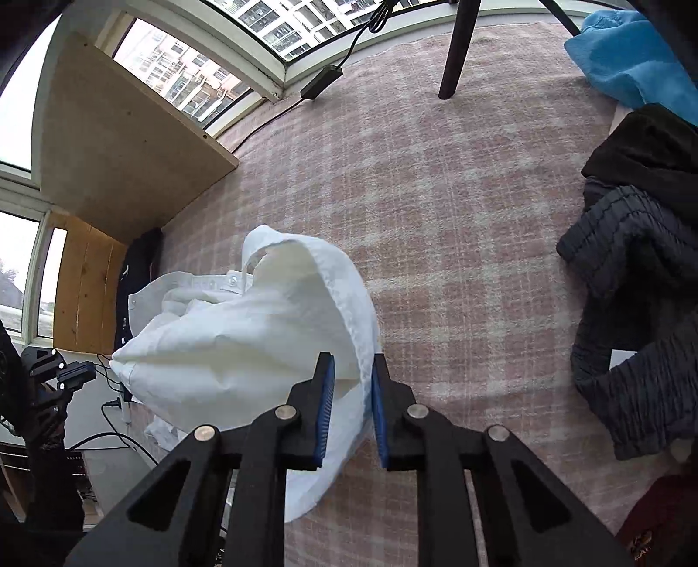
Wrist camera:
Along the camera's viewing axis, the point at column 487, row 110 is 16.5 centimetres out.
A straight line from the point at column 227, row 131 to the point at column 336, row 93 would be 24.8 centimetres long.
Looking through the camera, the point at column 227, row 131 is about 39.0 centimetres away.
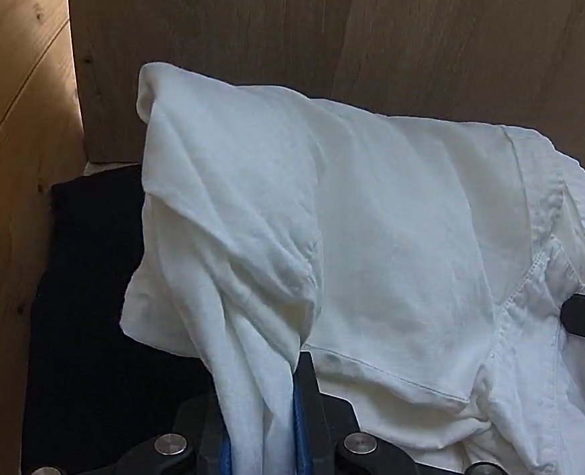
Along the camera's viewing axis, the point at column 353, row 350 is 13.7 centimetres out.
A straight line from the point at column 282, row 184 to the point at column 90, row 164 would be 20.1 centimetres long.
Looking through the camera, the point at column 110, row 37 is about 19.9 centimetres away.
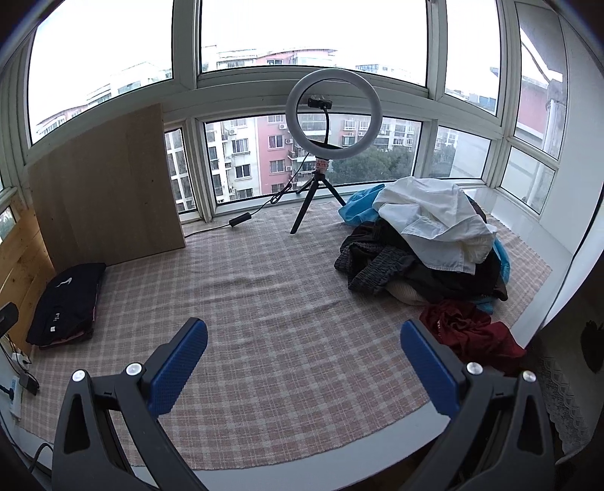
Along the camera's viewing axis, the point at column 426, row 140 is 76.0 centimetres out.
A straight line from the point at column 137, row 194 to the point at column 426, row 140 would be 100.4 centimetres long.
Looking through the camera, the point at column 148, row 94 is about 38.2 centimetres away.
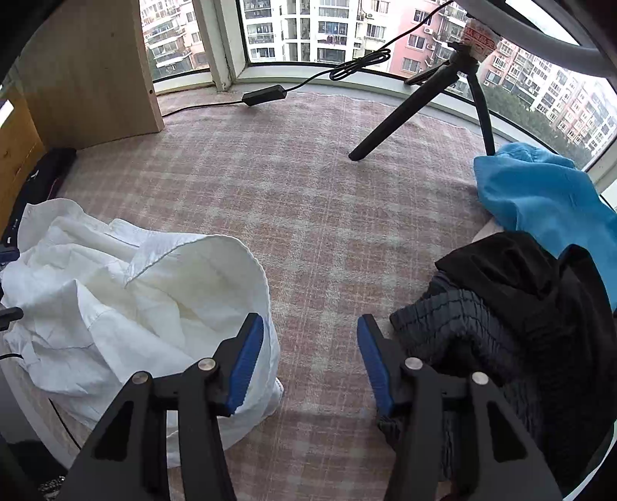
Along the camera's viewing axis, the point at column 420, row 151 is 24.5 centimetres out.
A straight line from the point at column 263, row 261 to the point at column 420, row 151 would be 22.3 centimetres long.
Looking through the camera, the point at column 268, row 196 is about 22.1 centimetres away.
